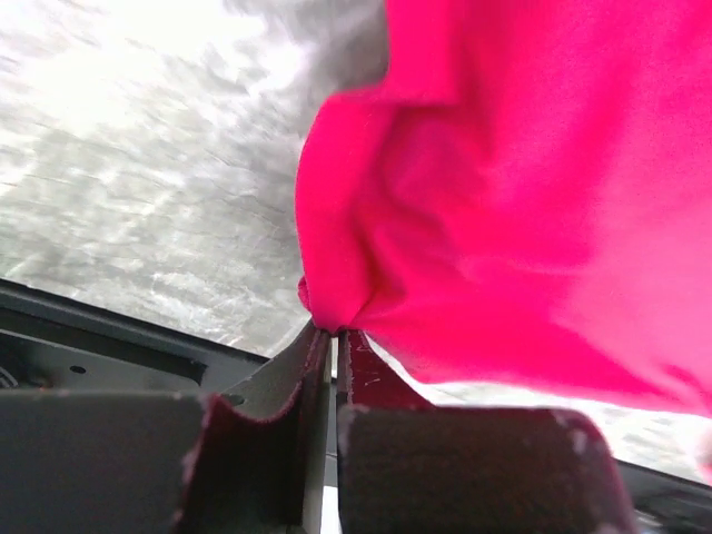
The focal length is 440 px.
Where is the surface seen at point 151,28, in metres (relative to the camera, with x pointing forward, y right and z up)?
(0.100, -0.047, 0.056)

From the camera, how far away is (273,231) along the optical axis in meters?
0.147

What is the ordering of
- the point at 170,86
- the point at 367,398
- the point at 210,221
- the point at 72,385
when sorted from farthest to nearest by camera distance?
the point at 72,385 → the point at 210,221 → the point at 170,86 → the point at 367,398

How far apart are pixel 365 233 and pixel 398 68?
0.051 m

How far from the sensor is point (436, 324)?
167 millimetres

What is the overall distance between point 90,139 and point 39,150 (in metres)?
0.016

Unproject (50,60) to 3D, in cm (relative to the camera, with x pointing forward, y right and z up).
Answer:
(10.4, -7.4, 5.1)

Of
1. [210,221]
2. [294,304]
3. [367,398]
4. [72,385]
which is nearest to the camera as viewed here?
[367,398]

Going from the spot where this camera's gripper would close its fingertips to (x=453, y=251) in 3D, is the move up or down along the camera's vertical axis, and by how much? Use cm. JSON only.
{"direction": "up", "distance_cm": 2.4}

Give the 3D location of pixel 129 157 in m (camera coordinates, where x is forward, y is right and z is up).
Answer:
(0.124, -0.065, 0.032)

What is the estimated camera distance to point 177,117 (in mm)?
116

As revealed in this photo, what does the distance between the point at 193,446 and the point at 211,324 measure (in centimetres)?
15.9

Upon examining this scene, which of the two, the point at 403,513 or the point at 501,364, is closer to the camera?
the point at 403,513

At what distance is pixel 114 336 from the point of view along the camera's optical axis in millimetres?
182

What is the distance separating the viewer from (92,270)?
156 mm

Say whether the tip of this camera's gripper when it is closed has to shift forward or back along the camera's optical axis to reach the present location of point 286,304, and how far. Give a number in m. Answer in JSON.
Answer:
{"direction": "forward", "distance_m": 0.025}

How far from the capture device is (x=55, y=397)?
3.4 cm

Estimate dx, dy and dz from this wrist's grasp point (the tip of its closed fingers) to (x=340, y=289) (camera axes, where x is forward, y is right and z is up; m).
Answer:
(-0.005, 0.001, 0.011)

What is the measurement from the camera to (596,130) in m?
0.121

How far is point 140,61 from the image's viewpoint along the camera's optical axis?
0.105m

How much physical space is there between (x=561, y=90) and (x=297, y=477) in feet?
0.359

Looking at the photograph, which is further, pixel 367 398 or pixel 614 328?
pixel 614 328

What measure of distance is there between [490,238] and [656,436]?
25.6cm

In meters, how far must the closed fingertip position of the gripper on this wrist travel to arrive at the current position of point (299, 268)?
0.026

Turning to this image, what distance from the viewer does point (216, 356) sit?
197mm

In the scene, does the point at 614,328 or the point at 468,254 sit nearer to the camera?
the point at 468,254

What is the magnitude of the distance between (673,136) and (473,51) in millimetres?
68
